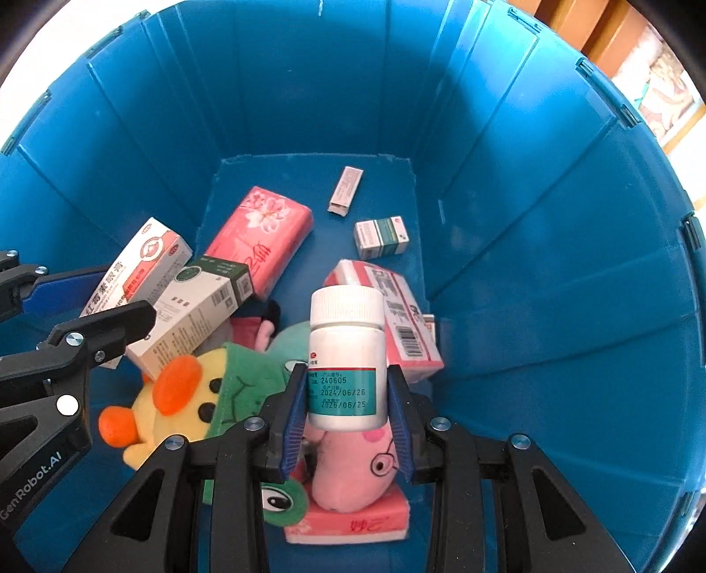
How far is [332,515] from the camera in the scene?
0.586 ft

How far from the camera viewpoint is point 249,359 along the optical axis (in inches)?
6.33

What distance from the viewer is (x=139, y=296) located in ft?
0.318

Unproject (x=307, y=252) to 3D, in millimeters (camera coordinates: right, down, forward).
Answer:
(-40, -49, 270)

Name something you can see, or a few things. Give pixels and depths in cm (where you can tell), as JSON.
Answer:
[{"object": "pink plush pig", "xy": [353, 472], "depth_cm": 18.2}, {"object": "white-and-green carton", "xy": [193, 318]}, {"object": "white pill bottle", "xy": [347, 352], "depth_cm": 9.9}, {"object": "yellow plush duck", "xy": [176, 410], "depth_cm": 12.6}]

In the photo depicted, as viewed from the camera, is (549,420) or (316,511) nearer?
(549,420)

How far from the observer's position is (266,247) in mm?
234

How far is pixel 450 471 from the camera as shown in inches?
2.19

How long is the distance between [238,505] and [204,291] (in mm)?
166

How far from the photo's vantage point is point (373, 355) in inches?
4.00

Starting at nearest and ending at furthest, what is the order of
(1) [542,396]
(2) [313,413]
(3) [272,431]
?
(3) [272,431] → (2) [313,413] → (1) [542,396]

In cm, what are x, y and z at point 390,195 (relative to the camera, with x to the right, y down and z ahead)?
(4.9, -12.0, 29.2)

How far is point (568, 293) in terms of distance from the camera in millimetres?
116

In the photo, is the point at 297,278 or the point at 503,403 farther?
the point at 297,278

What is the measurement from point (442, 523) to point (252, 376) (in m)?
0.137

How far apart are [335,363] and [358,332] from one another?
0.049 feet

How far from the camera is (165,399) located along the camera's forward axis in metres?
0.125
